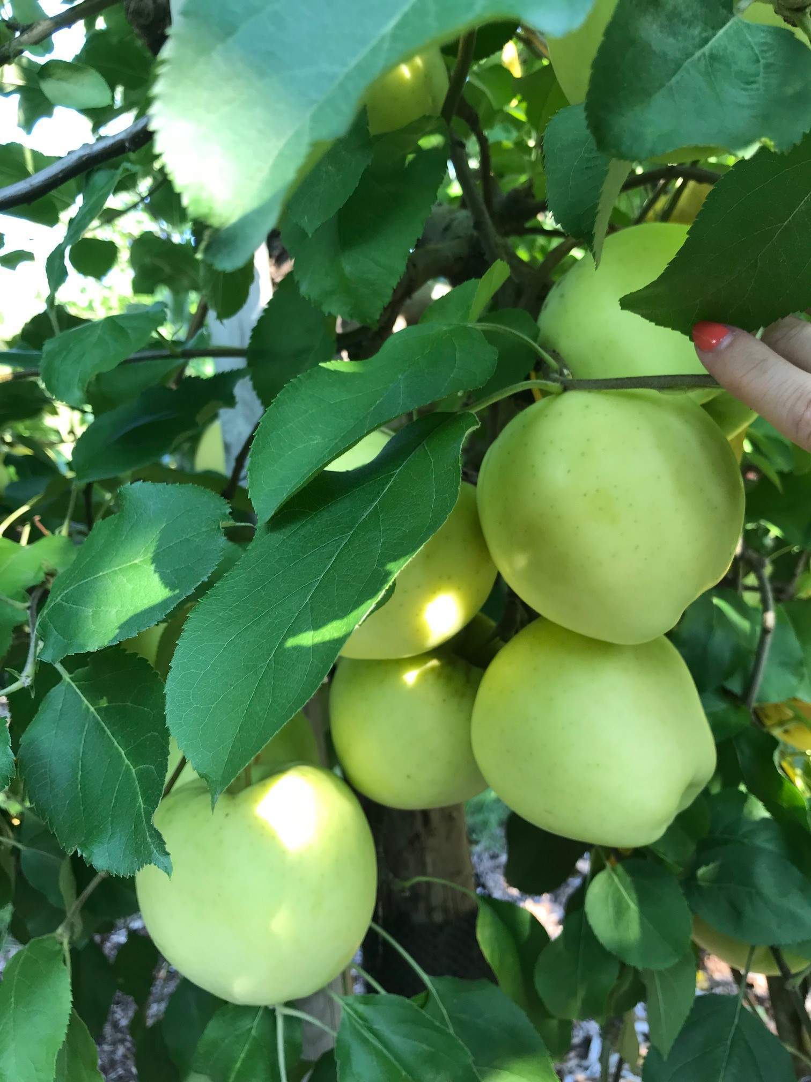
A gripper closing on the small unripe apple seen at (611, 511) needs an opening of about 2.9 inches.
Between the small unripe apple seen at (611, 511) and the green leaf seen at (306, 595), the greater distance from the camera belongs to the small unripe apple.
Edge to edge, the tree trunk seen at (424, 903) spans 2.0 inches.
